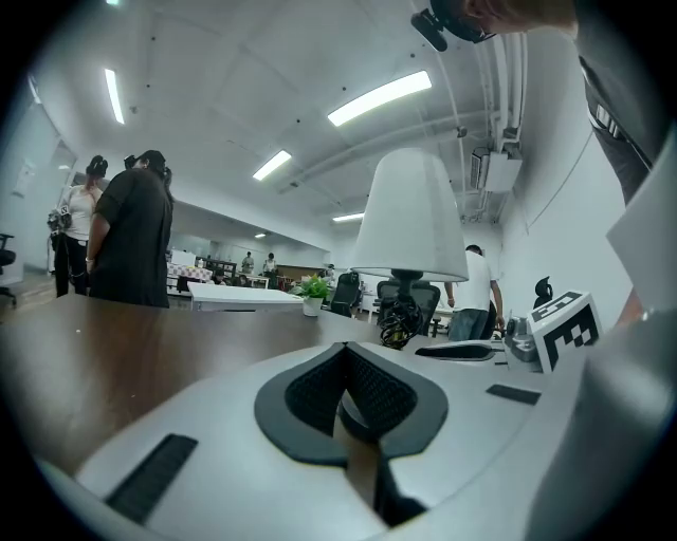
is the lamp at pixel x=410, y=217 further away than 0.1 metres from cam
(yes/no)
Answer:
Yes.
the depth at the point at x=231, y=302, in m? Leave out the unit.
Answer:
0.78
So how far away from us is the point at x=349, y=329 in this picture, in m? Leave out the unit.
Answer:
0.66
